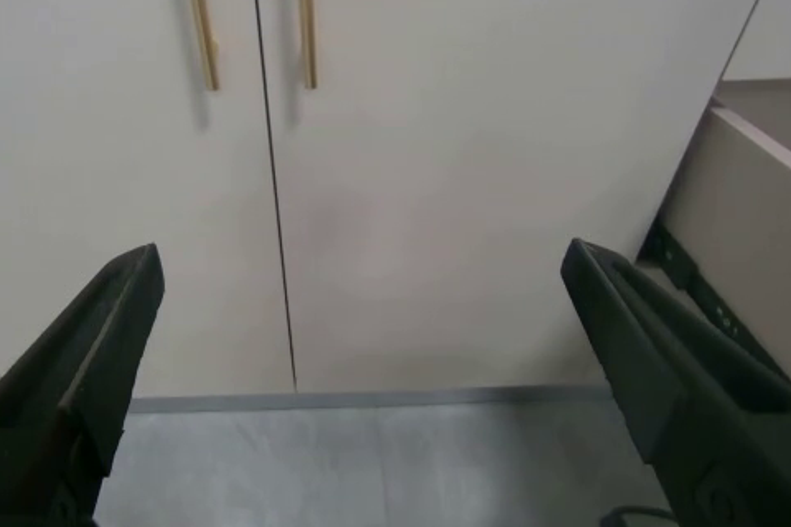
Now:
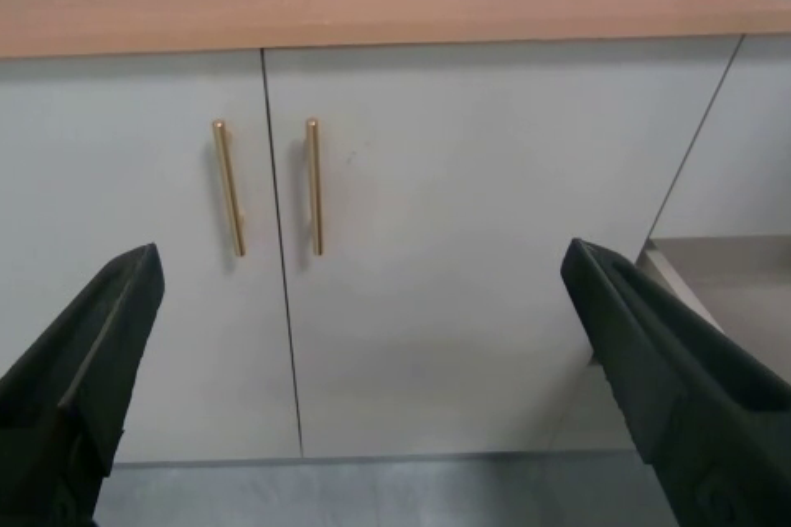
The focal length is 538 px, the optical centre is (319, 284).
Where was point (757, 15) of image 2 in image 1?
out of view
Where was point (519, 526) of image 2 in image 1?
[545, 474]
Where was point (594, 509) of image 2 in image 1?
[628, 456]
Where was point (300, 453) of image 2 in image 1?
[293, 387]
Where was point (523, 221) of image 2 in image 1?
[563, 55]
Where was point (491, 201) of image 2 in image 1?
[525, 24]
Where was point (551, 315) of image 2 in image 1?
[590, 197]
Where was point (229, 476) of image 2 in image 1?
[214, 422]
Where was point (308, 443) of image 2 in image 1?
[303, 375]
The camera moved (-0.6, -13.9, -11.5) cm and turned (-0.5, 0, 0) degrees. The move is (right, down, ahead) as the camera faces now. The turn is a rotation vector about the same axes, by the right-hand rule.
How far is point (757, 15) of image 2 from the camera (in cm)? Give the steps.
Match in image 1: out of view, so can't triangulate
Estimated depth ~ 43.5 cm
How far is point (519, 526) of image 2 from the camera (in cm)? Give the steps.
Match in image 1: (545, 474)
Lens distortion: small
With the camera's turn undone = (545, 474) rotated by (0.5, 0, 0) degrees = (544, 469)
Parallax in y = 469 - 526 = -57 px
Pixels from centre = 469 - 284 = 185 px
Depth = (focal length * move down - pixels from centre * move ahead) / parallax = (538 * (-13.9) - 185 * (-11.5)) / (-57) = (-7478.2 - (-2127.5)) / (-57) = -5350.7 / (-57) = 93.9 cm
